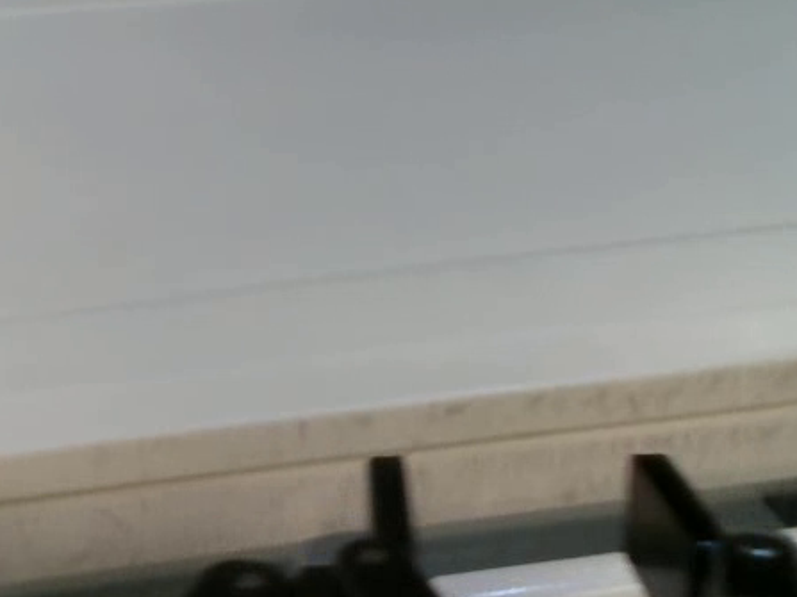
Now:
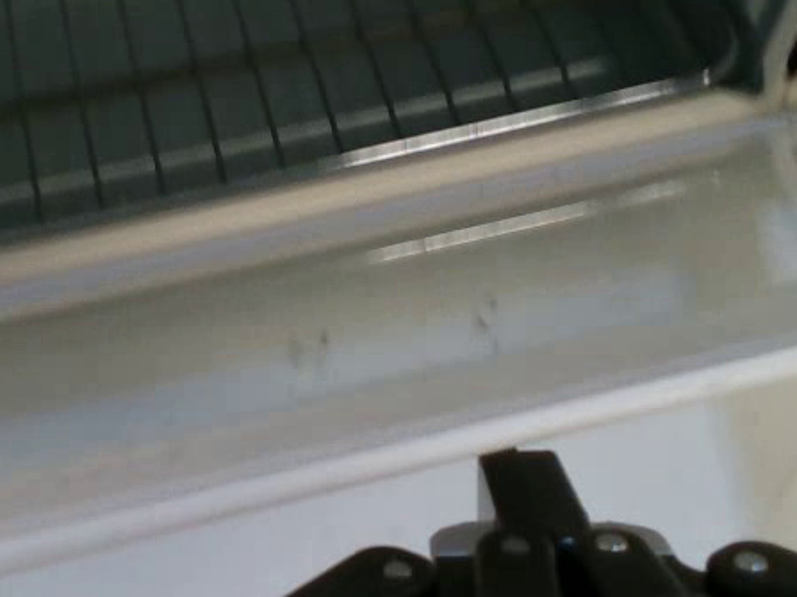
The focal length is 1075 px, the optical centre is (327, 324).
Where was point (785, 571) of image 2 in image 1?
on the gripper
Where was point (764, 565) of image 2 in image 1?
on the gripper
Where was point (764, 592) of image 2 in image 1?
on the gripper
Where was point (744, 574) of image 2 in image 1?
on the gripper
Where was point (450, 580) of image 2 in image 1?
on the gripper
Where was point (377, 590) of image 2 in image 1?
on the gripper
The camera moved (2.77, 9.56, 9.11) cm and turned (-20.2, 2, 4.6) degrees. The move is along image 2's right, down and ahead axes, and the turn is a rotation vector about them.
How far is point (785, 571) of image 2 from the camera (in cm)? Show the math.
In image 1: it moves with the camera, so can't triangulate
Depth by eye: about 13.2 cm
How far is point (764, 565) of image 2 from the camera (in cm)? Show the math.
In image 1: it moves with the camera, so can't triangulate
Depth by eye: about 13.4 cm
